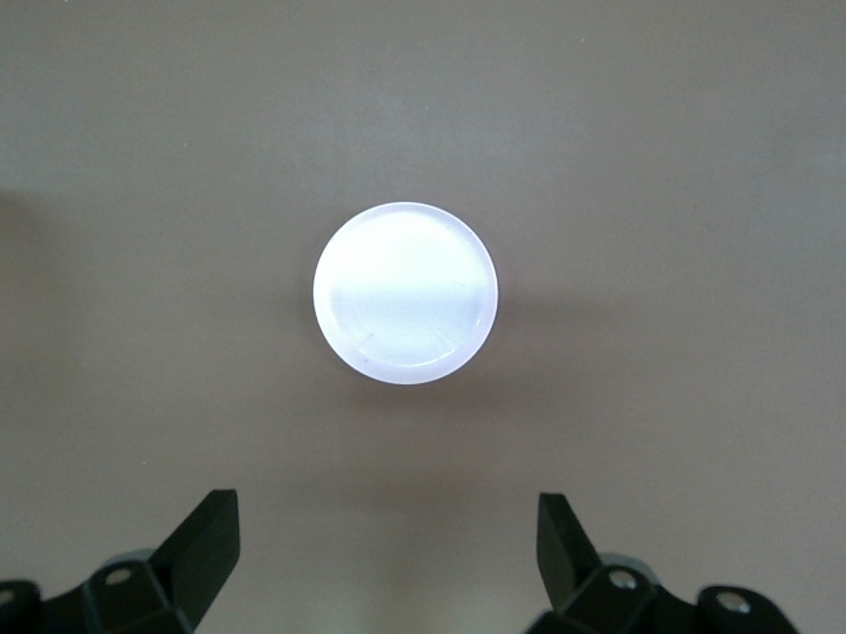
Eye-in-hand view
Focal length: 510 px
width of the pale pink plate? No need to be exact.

19cm.

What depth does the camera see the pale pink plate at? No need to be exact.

53cm.

